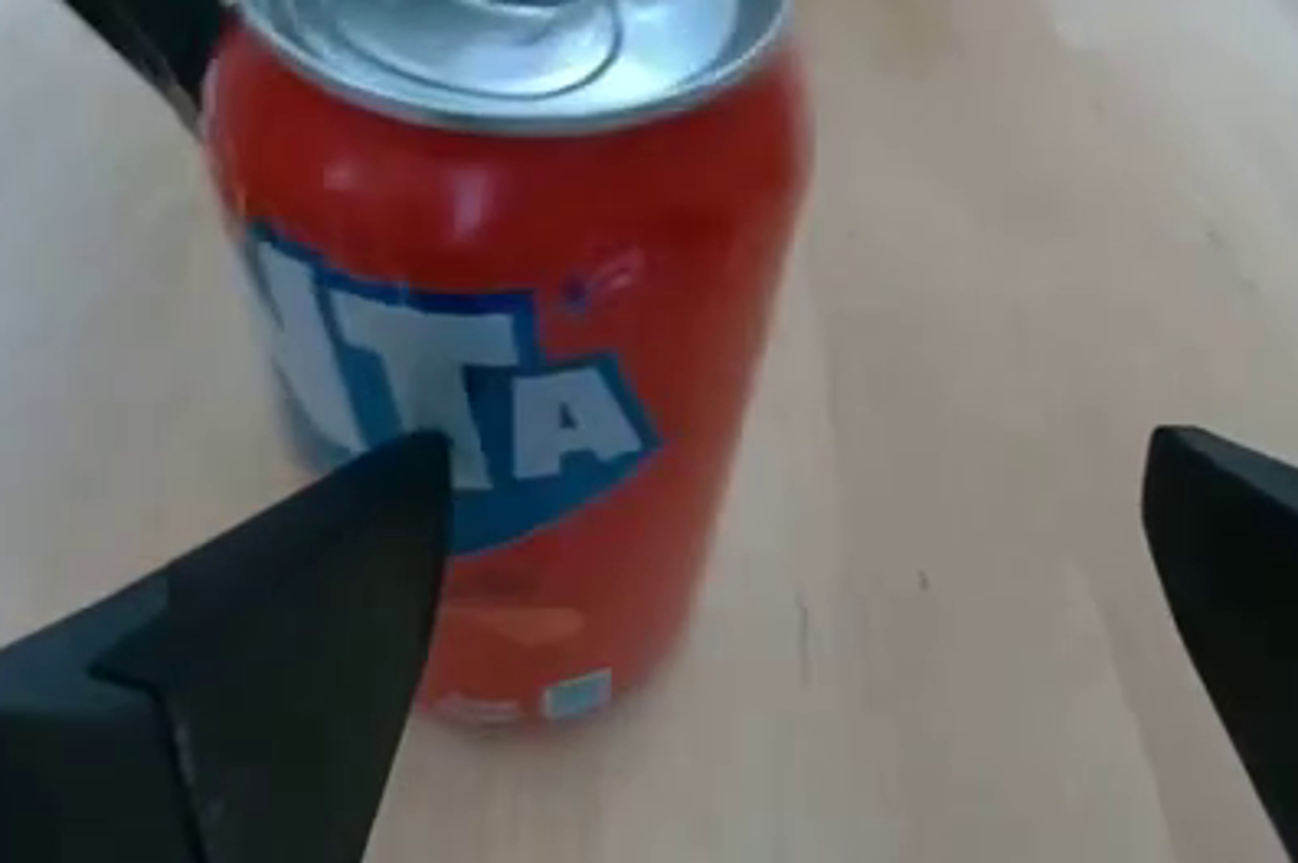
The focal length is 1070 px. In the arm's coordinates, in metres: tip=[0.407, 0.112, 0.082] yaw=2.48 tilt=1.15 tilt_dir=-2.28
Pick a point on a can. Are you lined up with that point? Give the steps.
Can: at (505, 109)
Spot straight below the gripper: (704, 812)
Gap right in the image ≈ -0.030 m
Gap up in the image ≈ 0.016 m
Image right, in the arm's axes = (cos(yaw), sin(yaw)) = (cos(2.48), sin(2.48)) = (-0.789, 0.614)
Image up, in the arm's axes = (-sin(yaw), cos(yaw)) = (-0.614, -0.789)
Move = gap right × image right + gap up × image up = -0.030 × (-0.789, 0.614) + 0.016 × (-0.614, -0.789) = (0.014, -0.031) m
New position = tip + move = (0.407, 0.112) + (0.014, -0.031) = (0.421, 0.081) m
Length of the move = √(0.014² + (-0.031)²) = 0.034 m
Lined up (within 0.02 m)? 0.034 ≥ 0.02, so no
